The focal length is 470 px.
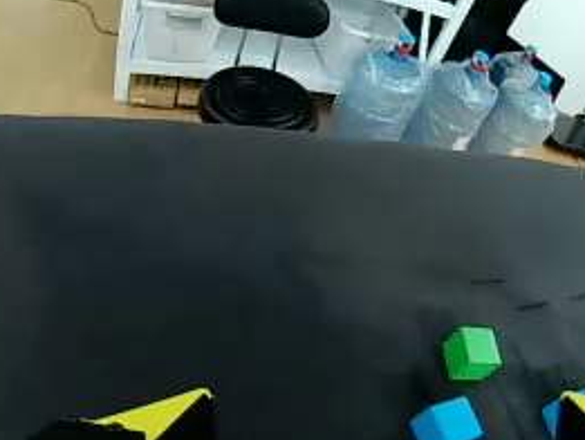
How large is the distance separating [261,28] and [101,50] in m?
0.95

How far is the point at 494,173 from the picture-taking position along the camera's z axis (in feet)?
1.72

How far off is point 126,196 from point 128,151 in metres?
0.05

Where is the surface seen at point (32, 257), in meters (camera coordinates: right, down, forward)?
(-0.186, 0.025, 0.298)

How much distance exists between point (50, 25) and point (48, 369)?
6.706 feet

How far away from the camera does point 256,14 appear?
3.676ft

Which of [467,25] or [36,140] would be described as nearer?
[36,140]

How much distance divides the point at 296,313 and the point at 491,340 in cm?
14.5

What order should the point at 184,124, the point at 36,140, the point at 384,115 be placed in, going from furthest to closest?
the point at 384,115
the point at 184,124
the point at 36,140

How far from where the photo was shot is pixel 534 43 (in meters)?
2.19

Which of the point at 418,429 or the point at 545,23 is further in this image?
the point at 545,23

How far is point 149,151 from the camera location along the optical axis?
1.296 feet

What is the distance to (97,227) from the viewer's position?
12.99 inches

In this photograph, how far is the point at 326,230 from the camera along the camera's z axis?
0.39 m

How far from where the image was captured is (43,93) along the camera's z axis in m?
1.52

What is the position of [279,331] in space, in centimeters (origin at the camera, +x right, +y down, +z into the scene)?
(-1.0, 7.5, 31.6)

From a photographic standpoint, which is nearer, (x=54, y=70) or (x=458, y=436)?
(x=458, y=436)

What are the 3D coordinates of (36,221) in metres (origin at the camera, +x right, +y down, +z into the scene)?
(-0.193, 0.000, 0.317)

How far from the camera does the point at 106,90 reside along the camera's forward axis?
5.274 feet

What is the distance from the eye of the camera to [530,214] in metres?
0.49

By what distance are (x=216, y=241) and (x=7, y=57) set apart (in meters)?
1.80

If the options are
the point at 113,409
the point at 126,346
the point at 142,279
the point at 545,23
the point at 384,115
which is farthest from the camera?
the point at 545,23

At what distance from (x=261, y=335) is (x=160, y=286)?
0.252 ft
